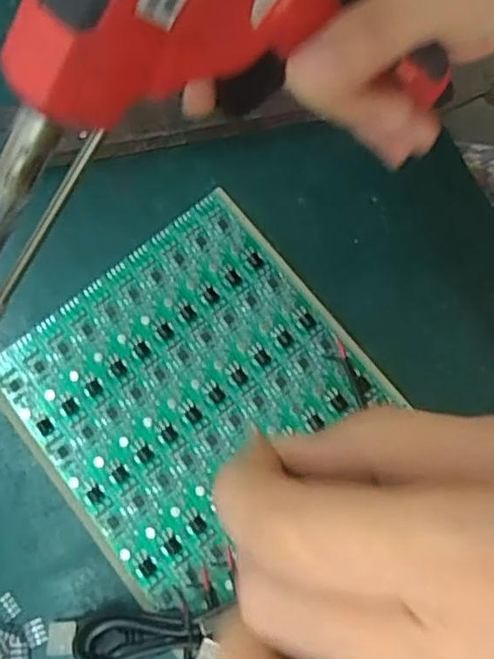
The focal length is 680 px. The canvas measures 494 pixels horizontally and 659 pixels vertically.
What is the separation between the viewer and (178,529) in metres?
0.30

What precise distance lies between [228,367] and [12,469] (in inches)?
4.15

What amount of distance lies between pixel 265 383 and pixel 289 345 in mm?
21

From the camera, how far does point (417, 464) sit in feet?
0.51

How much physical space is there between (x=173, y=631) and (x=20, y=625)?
0.07m

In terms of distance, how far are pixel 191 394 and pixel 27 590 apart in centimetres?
10.6

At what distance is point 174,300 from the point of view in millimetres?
319

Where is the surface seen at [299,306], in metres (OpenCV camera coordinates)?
(0.025, -0.012, 0.319)

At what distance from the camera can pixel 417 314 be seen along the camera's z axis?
1.049 ft

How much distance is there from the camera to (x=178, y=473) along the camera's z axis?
30.7 cm

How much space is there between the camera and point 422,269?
1.053 feet

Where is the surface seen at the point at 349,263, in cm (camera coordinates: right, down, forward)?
(4.9, -3.3, 32.5)

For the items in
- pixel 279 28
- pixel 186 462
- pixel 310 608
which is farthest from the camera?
pixel 186 462

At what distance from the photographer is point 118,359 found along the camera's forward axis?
315 mm

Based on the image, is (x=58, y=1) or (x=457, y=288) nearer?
(x=58, y=1)

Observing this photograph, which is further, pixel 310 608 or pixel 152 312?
pixel 152 312

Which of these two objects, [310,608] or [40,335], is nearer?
[310,608]

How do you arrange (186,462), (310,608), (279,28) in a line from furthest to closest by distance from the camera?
(186,462) → (279,28) → (310,608)

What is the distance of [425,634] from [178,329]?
21.1cm

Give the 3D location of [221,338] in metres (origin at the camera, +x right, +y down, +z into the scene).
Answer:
(-0.012, 0.003, 0.317)

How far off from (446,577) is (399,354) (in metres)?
0.20

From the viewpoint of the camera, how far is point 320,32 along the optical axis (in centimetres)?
18.7

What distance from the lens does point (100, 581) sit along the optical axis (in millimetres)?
300
